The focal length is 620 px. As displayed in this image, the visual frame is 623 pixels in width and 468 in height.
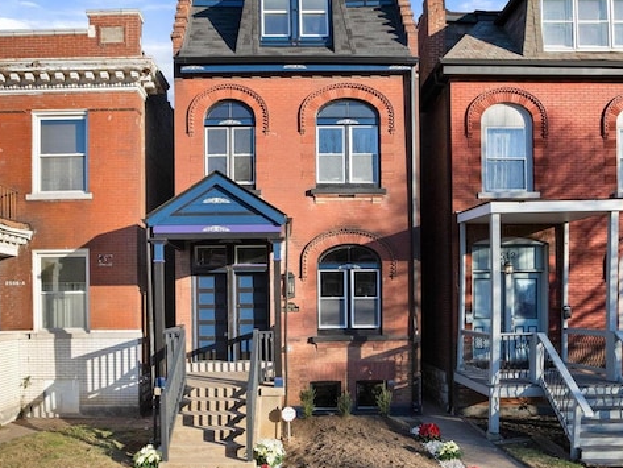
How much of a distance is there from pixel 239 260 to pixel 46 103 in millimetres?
5374

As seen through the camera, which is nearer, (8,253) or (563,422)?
(563,422)

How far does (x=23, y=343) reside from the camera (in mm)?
13092

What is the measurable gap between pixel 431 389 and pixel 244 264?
5.36m

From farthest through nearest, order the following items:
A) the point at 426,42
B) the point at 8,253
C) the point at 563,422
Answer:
the point at 426,42
the point at 8,253
the point at 563,422

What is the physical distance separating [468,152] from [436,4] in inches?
167

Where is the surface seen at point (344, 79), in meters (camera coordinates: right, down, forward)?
(0.72, -3.38, 13.64)

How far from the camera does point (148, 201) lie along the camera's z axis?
14.2 metres

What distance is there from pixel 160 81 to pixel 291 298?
5.94 m

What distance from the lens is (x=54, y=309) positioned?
43.9ft

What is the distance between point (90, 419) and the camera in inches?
500

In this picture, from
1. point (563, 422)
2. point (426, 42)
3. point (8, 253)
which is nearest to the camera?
point (563, 422)

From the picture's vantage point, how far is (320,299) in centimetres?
1363

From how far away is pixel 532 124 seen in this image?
13.8 meters

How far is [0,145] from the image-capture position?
43.7ft

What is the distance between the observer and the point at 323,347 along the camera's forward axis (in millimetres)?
13368

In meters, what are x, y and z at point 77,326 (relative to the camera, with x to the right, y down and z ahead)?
(-5.06, 1.99, 13.41)

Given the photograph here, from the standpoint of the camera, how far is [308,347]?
13392 mm

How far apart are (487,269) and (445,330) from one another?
1.61 metres

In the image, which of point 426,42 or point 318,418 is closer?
point 318,418

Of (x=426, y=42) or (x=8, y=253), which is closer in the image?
(x=8, y=253)

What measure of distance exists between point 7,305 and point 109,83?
17.1 feet

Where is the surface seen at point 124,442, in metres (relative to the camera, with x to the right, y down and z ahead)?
(-3.25, 3.62, 10.87)
